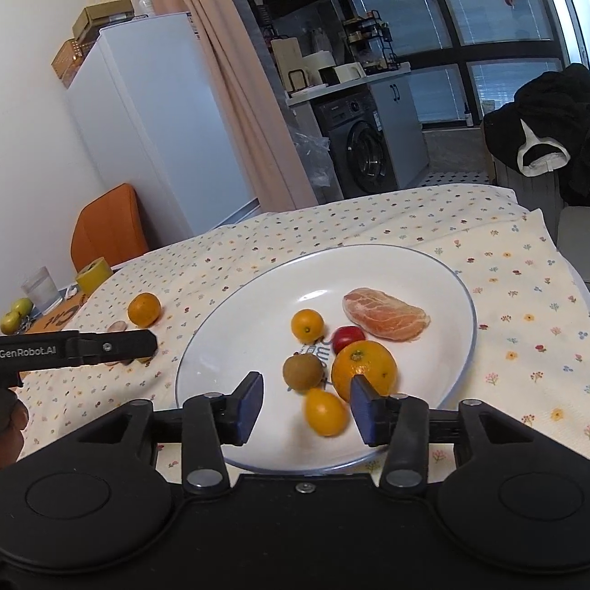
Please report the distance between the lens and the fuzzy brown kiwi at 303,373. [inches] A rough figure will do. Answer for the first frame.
8
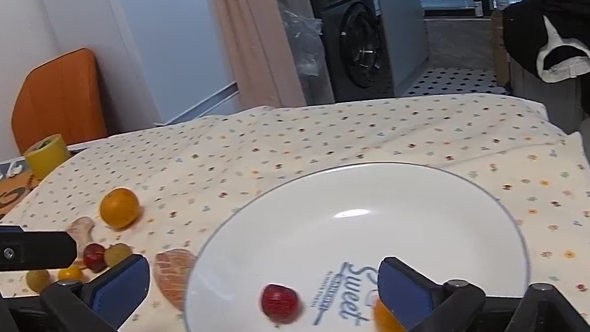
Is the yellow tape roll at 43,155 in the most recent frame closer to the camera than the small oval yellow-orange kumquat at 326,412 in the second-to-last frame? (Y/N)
N
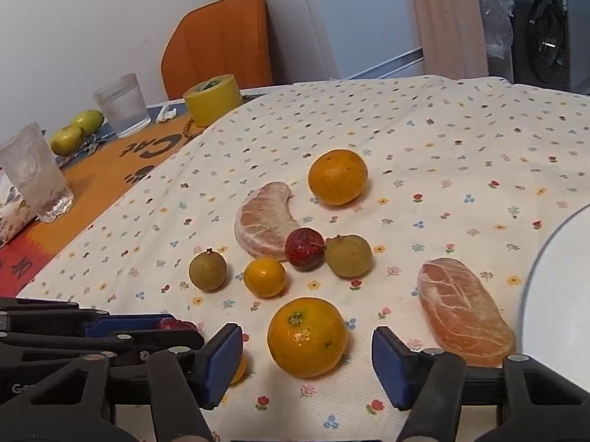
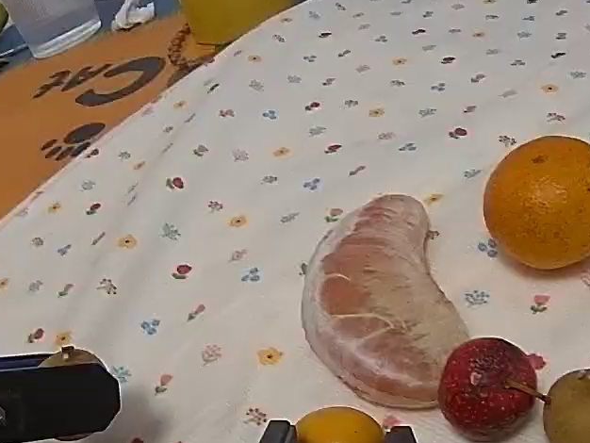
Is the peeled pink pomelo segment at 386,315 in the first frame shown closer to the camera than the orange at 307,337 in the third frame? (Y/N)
N
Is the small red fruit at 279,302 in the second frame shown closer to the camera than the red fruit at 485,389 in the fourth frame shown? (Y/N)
N
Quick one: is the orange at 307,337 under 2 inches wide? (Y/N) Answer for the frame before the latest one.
Y
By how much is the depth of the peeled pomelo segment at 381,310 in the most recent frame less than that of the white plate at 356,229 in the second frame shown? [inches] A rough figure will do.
3
